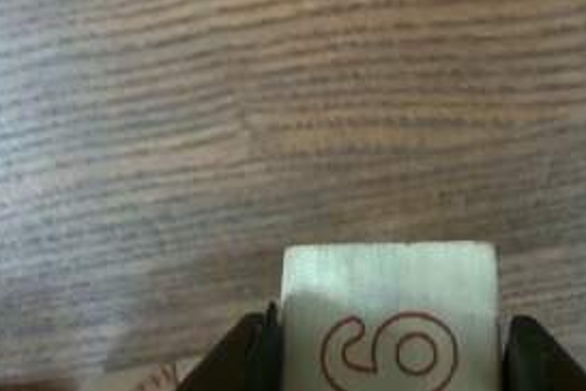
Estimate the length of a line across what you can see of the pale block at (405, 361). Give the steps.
True size ≈ 2.8 cm
Endpoints: (286, 361), (499, 361)
Size in the image = 499 - 286 = 213 px
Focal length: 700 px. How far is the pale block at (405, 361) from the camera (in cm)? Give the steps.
Distance = focal length · true size / size in the image = 700 · 2.8 / 213 = 9.2 cm
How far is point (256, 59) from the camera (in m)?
0.139
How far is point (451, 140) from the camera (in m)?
0.140
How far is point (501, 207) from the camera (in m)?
0.141
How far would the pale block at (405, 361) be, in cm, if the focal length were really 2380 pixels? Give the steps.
Distance = focal length · true size / size in the image = 2380 · 2.8 / 213 = 31.3 cm
